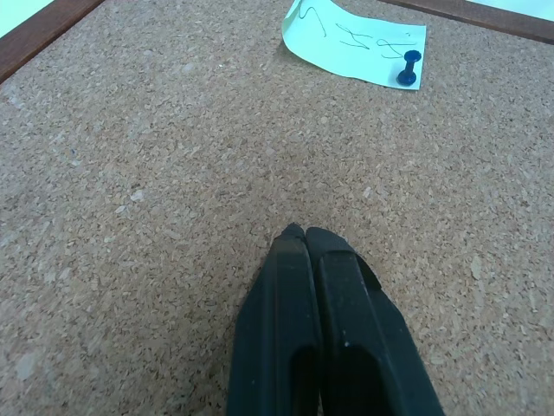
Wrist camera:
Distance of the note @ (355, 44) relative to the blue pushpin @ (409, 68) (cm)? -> 3.1 centimeters
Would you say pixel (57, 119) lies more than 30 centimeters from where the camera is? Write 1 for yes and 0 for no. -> 0
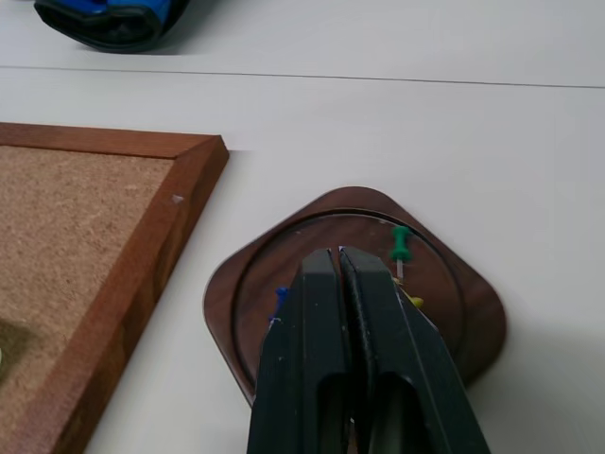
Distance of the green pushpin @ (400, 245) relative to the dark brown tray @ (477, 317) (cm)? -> 3.7 centimeters
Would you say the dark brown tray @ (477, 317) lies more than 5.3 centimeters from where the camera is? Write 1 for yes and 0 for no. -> 1
